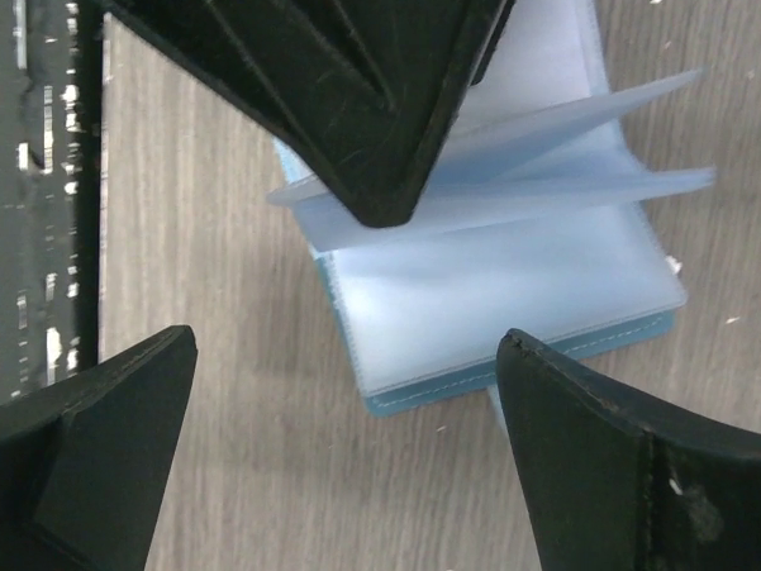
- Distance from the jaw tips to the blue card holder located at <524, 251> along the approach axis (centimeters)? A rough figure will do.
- Approx. 3 centimeters
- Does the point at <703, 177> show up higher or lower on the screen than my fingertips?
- Higher
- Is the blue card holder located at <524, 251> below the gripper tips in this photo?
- No
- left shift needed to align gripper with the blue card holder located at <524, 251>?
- No
